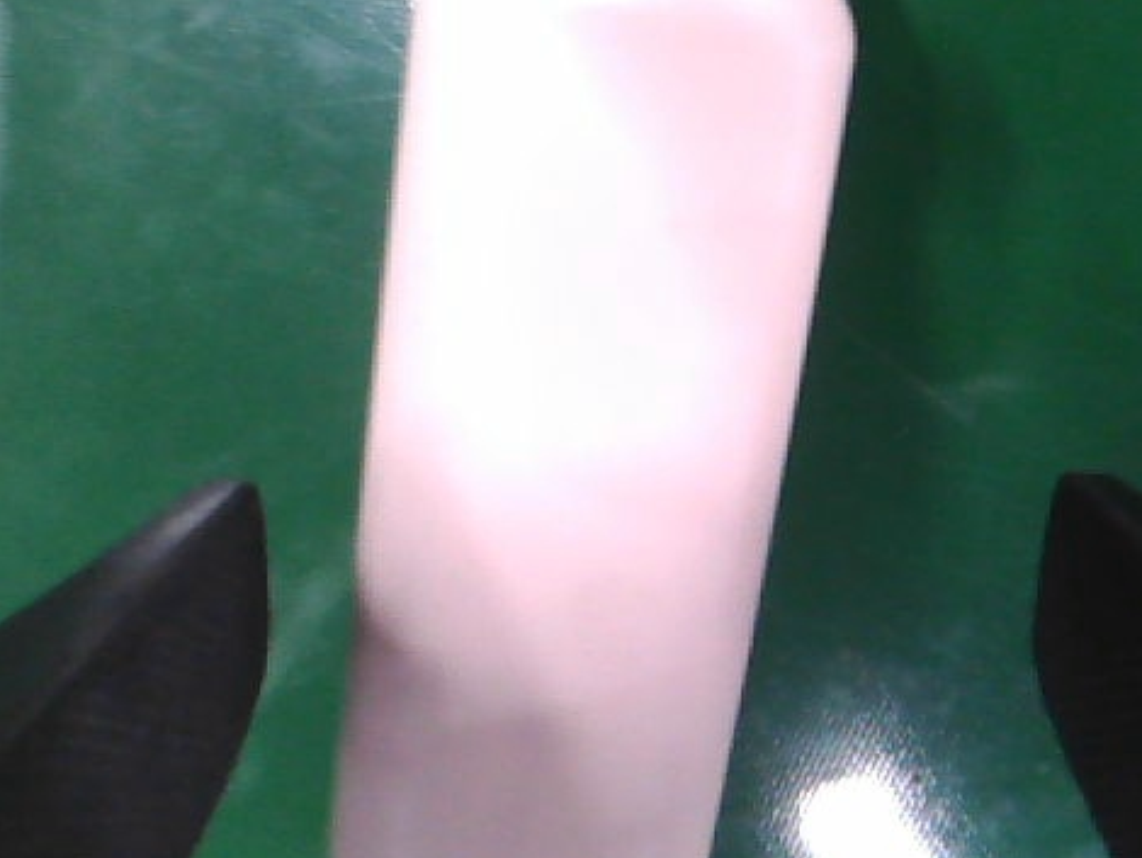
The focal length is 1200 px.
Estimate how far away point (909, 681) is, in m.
0.176
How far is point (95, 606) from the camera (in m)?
0.091
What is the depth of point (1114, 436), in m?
0.163
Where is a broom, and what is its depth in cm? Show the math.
Pixel: (596, 407)
Opposite edges: (373, 381), (791, 428)
Span in pixels = sqrt((791 - 373)^2 + (428 - 381)^2) = 421 px
True span ≈ 3.9 cm
Depth = focal length * true span / span in pixels = 1200 * 3.9 / 421 = 11.1 cm
